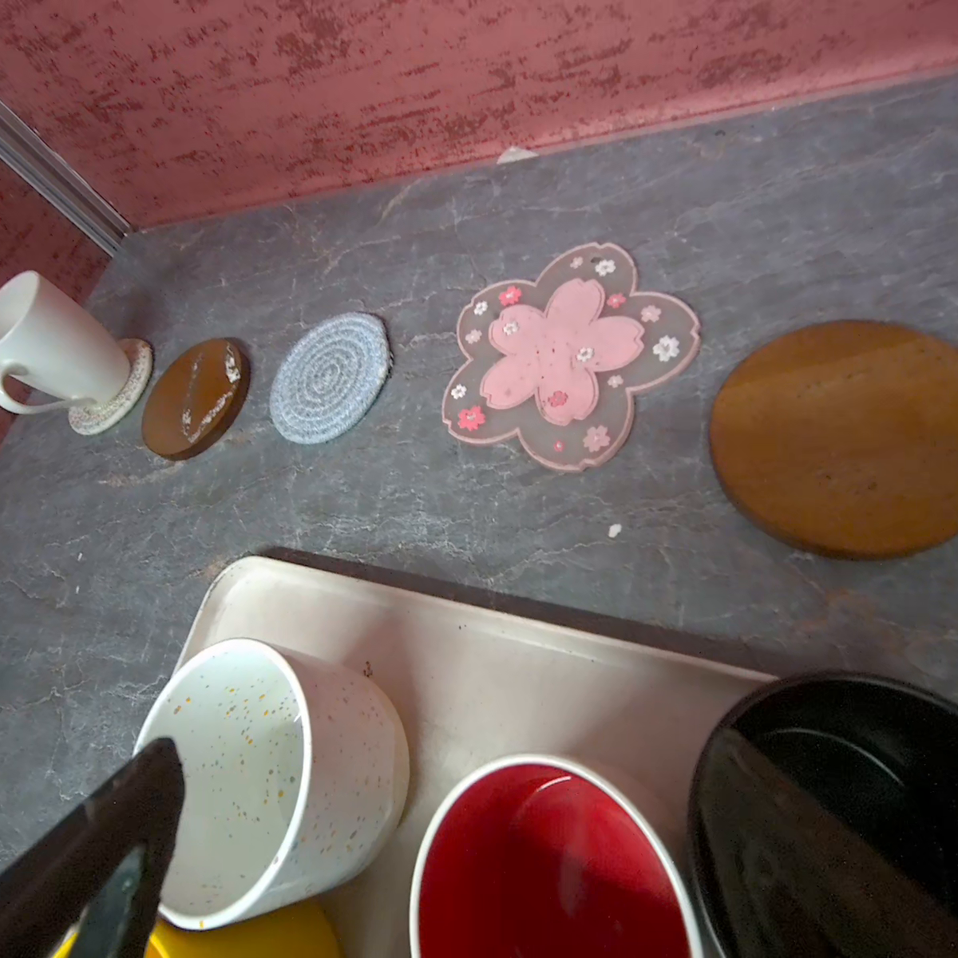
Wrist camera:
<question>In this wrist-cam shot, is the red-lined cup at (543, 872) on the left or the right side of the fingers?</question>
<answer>right</answer>
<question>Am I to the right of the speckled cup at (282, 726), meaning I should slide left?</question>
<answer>yes</answer>
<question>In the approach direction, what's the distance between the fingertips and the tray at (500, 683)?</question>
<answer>130 mm</answer>
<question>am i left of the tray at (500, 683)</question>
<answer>yes</answer>
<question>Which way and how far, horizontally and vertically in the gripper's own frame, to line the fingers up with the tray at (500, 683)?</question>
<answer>right by 31 mm, down by 117 mm</answer>
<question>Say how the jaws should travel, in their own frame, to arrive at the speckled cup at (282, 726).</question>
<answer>left by 83 mm, down by 157 mm, forward by 138 mm</answer>
